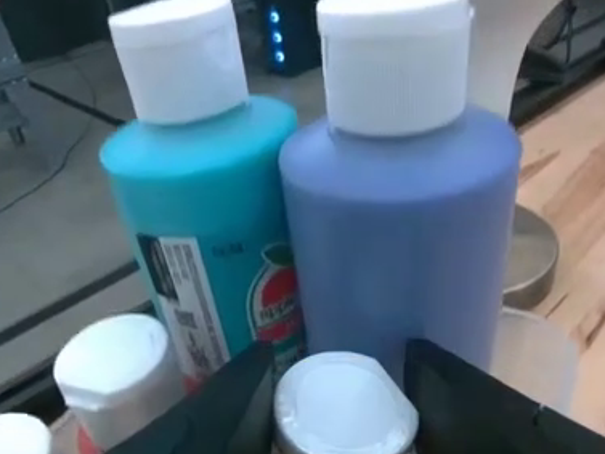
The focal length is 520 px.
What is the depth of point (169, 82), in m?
0.11
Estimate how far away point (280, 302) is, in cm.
13.3
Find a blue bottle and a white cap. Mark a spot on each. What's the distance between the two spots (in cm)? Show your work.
Blue bottle: at (401, 167), depth ≈ 8.9 cm
White cap: at (174, 34), depth ≈ 10.4 cm
Offset across the image ≈ 5.2 cm
Depth offset = 10.4 − 8.9 = 1.5 cm
Total distance = √(offset across the image² + depth offset²) = √(5.2² + 1.5²) = 5.4 cm
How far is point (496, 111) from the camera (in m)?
0.23
